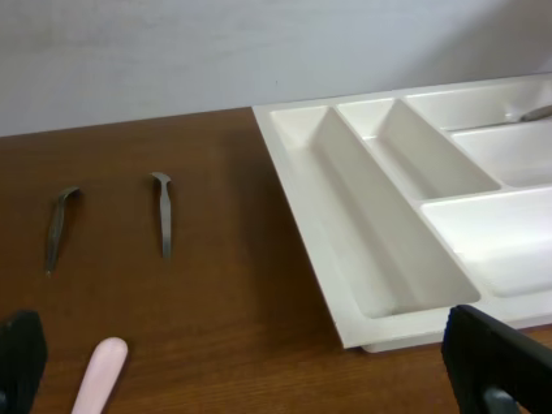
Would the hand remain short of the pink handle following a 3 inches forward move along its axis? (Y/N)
Y
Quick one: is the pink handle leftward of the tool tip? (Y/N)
Y
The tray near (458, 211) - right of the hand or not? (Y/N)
Y
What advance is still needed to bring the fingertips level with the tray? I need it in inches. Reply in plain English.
8.4 inches or so.
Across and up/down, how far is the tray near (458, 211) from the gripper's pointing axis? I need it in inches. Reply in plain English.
You'd move 6.5 inches right and 3.7 inches down.
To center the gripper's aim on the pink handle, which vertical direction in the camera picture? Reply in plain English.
Go down to aim at the pink handle.
